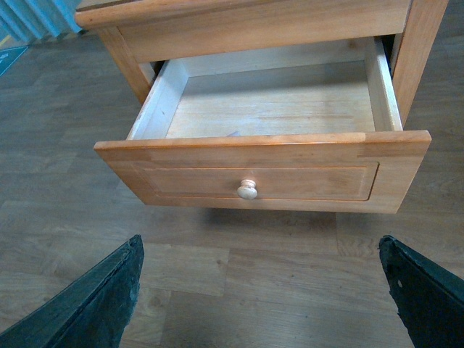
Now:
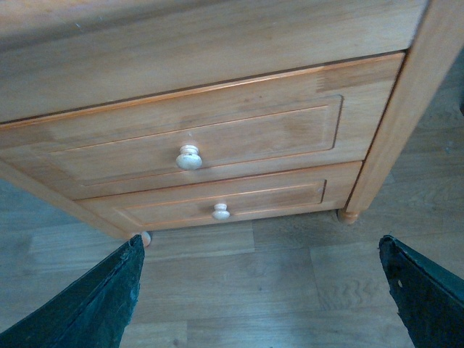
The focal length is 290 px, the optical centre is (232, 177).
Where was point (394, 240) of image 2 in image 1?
on the gripper
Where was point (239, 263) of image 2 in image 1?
[277, 215]
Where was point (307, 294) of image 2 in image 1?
[328, 243]
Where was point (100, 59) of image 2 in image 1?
[232, 26]
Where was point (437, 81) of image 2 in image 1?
[423, 59]
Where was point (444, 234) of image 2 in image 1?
[452, 214]
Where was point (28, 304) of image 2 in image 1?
[113, 223]
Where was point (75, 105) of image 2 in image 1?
[208, 53]
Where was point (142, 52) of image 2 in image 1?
[254, 24]
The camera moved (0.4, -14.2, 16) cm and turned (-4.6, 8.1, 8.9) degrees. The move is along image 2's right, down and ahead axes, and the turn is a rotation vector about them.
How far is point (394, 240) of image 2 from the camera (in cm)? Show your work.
In image 1: it moves with the camera, so can't triangulate
Estimated depth ≈ 9.1 cm
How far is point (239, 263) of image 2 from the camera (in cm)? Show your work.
In image 1: (277, 215)
Lens distortion: small
With the camera's turn undone = (277, 215) rotated by (4.6, -8.1, -8.9) degrees = (239, 187)
Parallax in y = 187 - 263 = -76 px
Pixels from centre = 187 - 177 = 10 px
Depth = (focal length · move down - pixels from centre · move ahead) / parallax = (290 · (-14.2) - 10 · 16) / (-76) = (-4118 - 160) / (-76) = -4278 / (-76) = 56.3 cm
